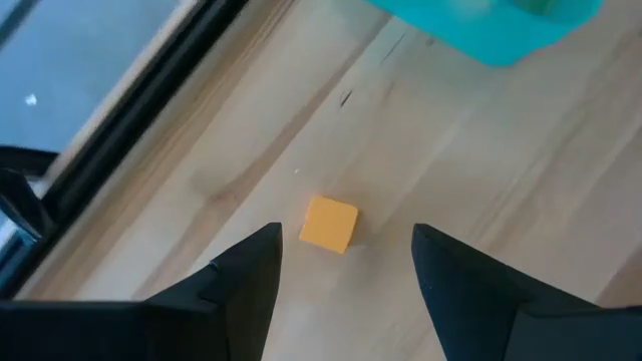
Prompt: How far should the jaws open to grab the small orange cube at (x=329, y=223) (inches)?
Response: 1.2 in

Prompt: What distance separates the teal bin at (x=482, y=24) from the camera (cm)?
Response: 18.8 cm

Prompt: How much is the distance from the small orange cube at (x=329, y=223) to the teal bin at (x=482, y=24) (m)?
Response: 0.148 m

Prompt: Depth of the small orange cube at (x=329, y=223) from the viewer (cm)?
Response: 20.0 cm

